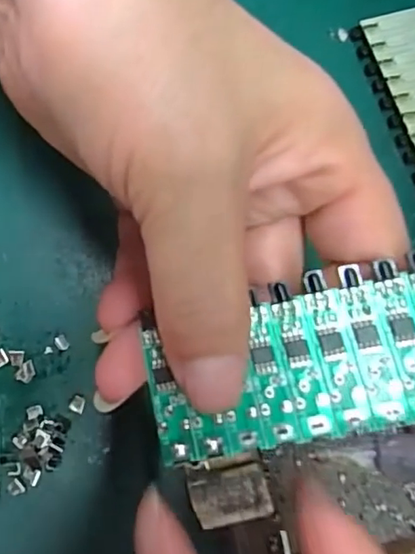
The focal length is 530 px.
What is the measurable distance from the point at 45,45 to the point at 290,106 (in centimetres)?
5.5

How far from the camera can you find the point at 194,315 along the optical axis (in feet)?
0.366

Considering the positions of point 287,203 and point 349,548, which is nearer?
point 349,548

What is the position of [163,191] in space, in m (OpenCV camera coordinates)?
(-0.009, -0.017, 0.101)

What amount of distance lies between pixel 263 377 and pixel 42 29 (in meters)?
0.093

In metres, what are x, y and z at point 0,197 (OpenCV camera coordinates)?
(-0.080, -0.030, 0.193)

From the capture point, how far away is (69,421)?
7.61 inches

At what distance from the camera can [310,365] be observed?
132 mm

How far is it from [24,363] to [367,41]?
186mm

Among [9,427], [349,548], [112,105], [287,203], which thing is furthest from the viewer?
[9,427]

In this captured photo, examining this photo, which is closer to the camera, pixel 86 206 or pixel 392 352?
pixel 392 352

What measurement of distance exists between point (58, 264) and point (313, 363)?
0.106m

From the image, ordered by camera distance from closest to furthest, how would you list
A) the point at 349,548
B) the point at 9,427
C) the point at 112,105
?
the point at 112,105 → the point at 349,548 → the point at 9,427

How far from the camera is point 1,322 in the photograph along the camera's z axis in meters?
0.191

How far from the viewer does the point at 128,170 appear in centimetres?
10.1

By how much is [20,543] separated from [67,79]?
162 millimetres

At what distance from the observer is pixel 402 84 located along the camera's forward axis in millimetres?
221

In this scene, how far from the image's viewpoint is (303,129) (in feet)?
0.403

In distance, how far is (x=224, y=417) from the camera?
0.433 feet

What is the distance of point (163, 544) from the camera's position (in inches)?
4.99

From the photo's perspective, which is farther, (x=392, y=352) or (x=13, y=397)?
(x=13, y=397)

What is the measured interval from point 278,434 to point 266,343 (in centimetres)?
2.0

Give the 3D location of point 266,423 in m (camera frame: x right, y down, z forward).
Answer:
(0.013, 0.033, 0.131)
